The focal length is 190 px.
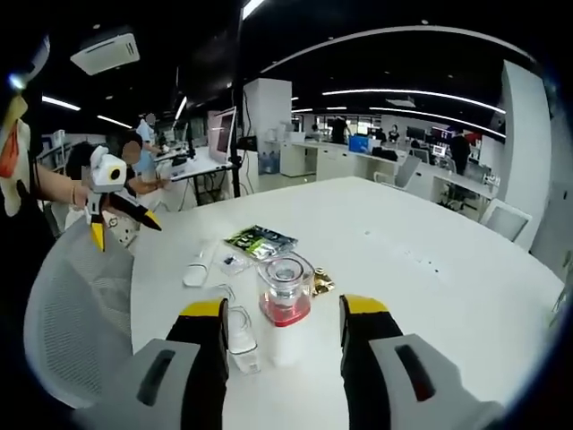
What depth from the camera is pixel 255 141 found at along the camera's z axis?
4.30 metres

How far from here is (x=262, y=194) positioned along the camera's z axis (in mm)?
805

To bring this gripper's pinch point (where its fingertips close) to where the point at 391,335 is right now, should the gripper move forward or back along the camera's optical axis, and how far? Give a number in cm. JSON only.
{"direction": "back", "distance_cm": 6.7}

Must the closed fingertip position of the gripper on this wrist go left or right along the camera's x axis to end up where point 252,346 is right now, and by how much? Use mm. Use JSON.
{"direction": "left", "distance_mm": 40}

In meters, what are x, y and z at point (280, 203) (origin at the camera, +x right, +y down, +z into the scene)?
(-0.011, -0.044, 0.705)

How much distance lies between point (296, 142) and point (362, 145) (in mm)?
1463

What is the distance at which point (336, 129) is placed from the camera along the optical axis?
4352mm

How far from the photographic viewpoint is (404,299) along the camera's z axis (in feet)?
0.91

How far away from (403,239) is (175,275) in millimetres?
593

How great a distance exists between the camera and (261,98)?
13.021 feet

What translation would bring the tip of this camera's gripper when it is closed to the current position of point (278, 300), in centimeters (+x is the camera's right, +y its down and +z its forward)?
(-1.5, 1.0, 0.9)

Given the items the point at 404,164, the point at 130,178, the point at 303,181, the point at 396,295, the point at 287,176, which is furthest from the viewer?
the point at 287,176

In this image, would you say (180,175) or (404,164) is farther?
(404,164)

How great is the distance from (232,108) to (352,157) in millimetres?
2195

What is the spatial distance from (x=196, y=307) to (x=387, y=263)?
411 mm

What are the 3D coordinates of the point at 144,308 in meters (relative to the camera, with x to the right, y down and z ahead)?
(-0.257, 0.172, 0.248)

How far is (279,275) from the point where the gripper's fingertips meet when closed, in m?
0.02

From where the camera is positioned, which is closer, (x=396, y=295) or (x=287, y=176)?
(x=396, y=295)

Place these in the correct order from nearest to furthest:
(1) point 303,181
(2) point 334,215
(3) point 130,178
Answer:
(2) point 334,215 < (3) point 130,178 < (1) point 303,181

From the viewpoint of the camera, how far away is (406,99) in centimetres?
403.8

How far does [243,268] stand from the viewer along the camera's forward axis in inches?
14.97

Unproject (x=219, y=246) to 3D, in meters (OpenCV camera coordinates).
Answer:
(-0.159, 0.077, 0.450)

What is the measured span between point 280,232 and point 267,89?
4.71 m

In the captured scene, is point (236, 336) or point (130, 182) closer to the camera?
point (236, 336)

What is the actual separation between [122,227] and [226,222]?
0.56m

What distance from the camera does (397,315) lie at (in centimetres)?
24.8

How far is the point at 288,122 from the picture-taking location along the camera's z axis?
446.0cm
